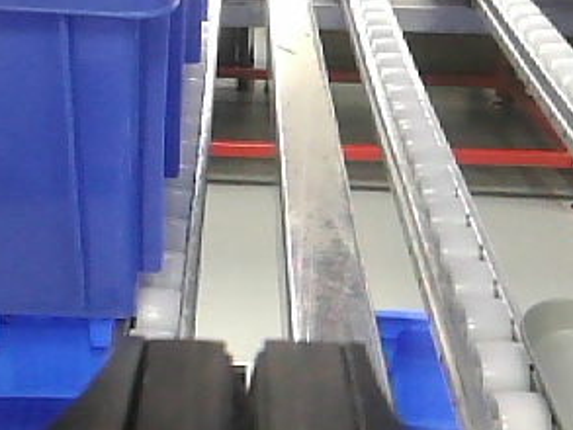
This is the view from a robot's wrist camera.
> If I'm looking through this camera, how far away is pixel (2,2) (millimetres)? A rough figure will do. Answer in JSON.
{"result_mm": 357}
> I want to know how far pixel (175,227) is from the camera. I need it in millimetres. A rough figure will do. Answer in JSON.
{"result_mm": 467}
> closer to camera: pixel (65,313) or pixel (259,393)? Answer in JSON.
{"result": "pixel (259,393)"}
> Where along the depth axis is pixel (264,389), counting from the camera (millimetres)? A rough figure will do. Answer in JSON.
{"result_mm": 103}
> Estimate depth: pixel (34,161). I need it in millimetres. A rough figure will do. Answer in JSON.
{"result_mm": 417}
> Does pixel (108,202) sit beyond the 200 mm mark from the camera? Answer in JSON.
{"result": true}
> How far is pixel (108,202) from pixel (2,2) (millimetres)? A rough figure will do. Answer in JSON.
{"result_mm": 101}
